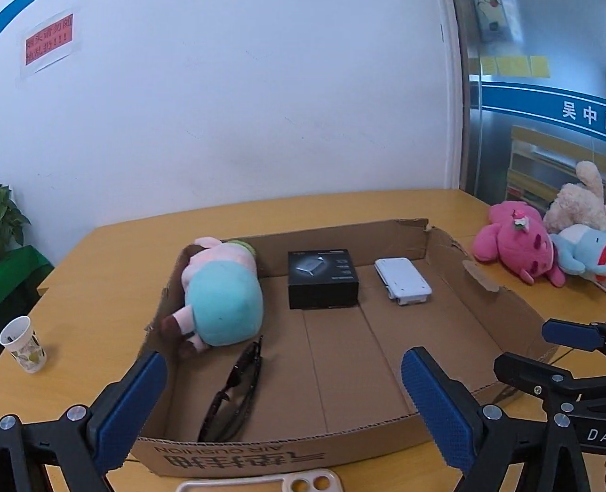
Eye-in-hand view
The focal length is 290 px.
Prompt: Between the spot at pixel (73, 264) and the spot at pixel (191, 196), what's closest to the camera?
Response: the spot at pixel (73, 264)

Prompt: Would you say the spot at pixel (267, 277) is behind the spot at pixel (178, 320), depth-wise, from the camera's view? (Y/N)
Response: Y

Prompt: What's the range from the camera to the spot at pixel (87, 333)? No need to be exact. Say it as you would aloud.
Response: thirty-six centimetres

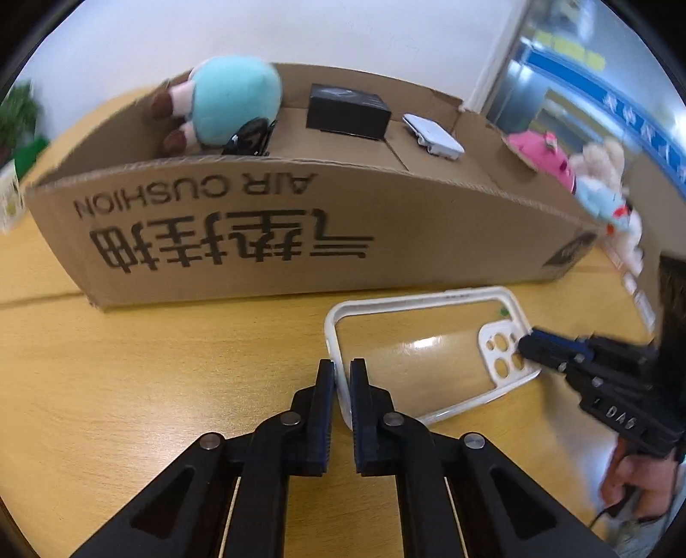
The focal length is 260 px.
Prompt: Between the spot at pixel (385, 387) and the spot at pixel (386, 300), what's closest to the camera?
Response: the spot at pixel (385, 387)

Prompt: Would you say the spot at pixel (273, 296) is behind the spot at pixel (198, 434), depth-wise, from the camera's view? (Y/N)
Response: Y

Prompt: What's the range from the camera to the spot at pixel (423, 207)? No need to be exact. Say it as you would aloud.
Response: ten centimetres

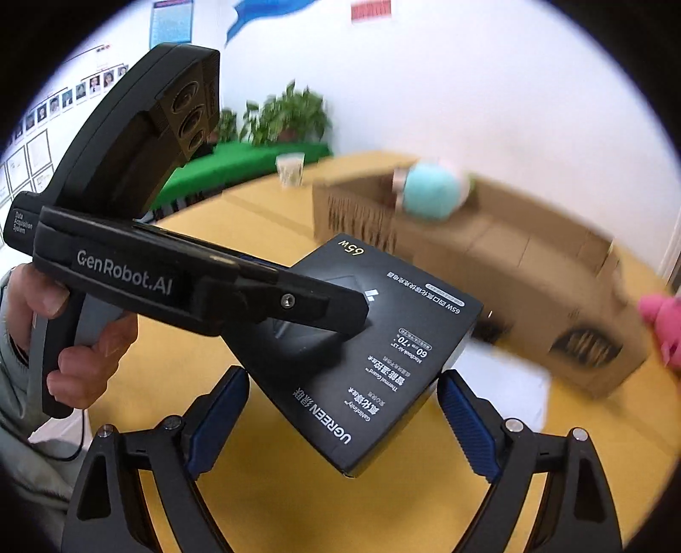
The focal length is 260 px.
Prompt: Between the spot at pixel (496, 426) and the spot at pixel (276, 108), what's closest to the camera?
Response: the spot at pixel (496, 426)

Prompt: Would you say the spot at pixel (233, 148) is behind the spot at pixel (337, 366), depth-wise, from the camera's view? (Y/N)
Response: Y

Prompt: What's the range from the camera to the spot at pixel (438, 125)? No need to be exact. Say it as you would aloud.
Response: eighty-two centimetres

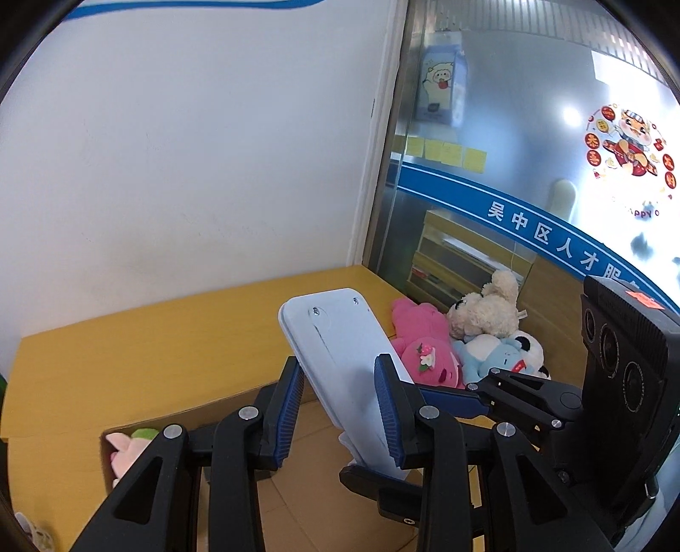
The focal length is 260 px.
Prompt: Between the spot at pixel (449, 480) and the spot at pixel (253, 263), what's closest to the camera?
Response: the spot at pixel (449, 480)

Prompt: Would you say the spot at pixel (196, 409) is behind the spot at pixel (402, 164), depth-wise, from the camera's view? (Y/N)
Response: N

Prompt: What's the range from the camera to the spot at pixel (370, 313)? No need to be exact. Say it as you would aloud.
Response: fifteen centimetres

